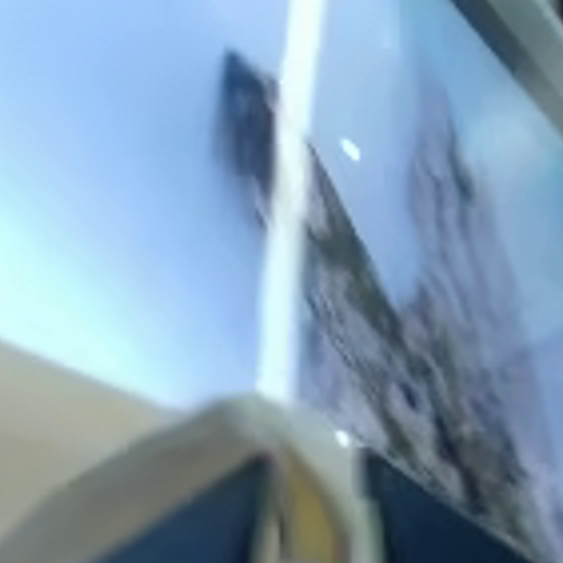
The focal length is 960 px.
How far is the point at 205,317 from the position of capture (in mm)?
398

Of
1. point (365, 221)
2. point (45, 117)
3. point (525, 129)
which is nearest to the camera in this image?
point (45, 117)

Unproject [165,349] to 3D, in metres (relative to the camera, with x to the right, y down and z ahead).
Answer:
(-0.045, 0.027, 0.375)

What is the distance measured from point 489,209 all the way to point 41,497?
416 millimetres

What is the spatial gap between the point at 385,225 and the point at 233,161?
122 mm

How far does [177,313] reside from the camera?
0.386 meters

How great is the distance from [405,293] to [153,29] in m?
0.199

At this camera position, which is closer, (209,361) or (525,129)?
(209,361)

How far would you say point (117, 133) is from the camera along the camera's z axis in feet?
1.283

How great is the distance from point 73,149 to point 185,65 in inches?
3.54

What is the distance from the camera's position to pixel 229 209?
17.01 inches

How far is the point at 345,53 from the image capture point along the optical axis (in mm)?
554

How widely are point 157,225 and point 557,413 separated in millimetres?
354

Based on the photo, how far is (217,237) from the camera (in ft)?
1.375

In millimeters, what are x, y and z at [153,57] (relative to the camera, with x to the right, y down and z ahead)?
(-55, -97, 421)

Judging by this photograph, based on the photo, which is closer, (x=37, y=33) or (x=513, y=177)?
(x=37, y=33)

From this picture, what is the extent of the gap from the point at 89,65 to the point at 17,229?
0.087m

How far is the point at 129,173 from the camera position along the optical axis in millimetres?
389

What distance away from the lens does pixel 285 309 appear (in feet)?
1.447

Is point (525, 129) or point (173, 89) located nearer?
point (173, 89)

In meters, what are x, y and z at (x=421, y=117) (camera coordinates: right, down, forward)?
(0.088, -0.103, 0.605)

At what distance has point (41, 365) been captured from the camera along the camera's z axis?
32.7cm

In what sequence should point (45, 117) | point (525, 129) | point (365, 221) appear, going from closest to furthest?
1. point (45, 117)
2. point (365, 221)
3. point (525, 129)
